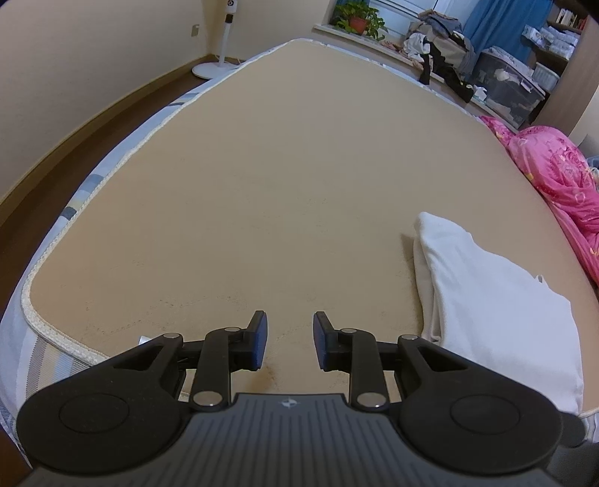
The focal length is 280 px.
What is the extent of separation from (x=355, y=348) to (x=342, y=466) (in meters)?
0.05

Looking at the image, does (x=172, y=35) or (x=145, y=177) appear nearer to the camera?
(x=145, y=177)

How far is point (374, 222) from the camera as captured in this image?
14.69 inches

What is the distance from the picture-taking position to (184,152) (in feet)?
1.19

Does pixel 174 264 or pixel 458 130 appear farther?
pixel 458 130

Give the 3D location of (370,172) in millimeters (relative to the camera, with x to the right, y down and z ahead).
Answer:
(132, -131, 454)

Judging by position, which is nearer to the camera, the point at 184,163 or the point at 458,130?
the point at 184,163

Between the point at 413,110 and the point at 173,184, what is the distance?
33.43 inches

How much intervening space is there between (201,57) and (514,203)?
2064 mm

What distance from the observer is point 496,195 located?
61.5 cm

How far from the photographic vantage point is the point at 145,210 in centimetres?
28.4

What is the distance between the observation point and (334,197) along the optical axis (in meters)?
0.38

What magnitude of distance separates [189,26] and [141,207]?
5.895 feet

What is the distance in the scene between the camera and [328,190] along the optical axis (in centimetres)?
38.7

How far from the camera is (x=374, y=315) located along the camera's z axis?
0.924ft

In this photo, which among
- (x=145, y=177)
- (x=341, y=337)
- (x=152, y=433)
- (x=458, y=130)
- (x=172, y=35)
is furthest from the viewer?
(x=172, y=35)

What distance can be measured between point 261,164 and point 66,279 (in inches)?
11.57

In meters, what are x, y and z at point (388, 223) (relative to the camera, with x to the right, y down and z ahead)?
(0.135, -0.038, 0.382)

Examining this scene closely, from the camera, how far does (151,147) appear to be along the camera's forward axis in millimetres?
351

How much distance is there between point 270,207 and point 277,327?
0.499 feet

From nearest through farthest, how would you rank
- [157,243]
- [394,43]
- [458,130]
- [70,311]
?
1. [70,311]
2. [157,243]
3. [458,130]
4. [394,43]

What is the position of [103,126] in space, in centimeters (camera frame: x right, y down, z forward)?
(-102.5, -66.3, 114.3)

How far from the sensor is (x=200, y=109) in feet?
1.47
